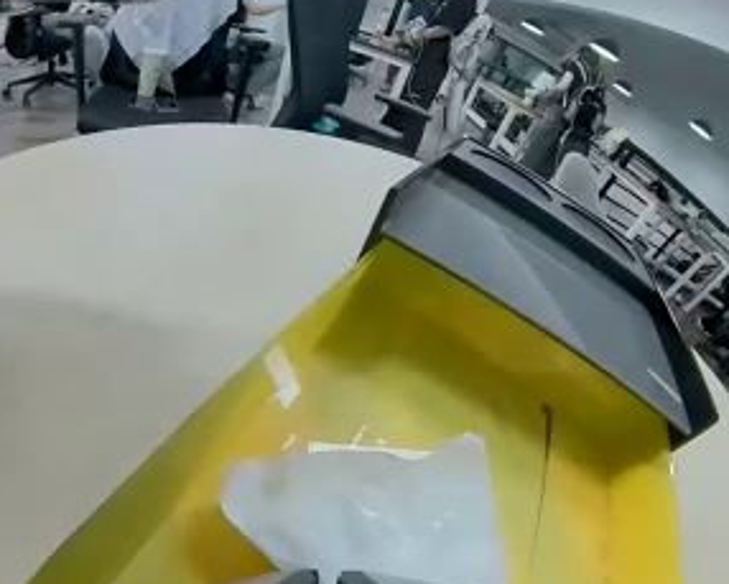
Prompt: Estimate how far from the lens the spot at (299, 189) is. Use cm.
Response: 35.5 cm

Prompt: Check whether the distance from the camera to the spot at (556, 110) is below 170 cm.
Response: no

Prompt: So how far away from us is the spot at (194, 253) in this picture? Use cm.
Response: 24.5 cm

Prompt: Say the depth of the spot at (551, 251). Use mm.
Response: 269 mm

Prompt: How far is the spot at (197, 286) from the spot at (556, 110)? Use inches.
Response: 154.1 in

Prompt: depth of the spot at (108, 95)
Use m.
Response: 1.169 m

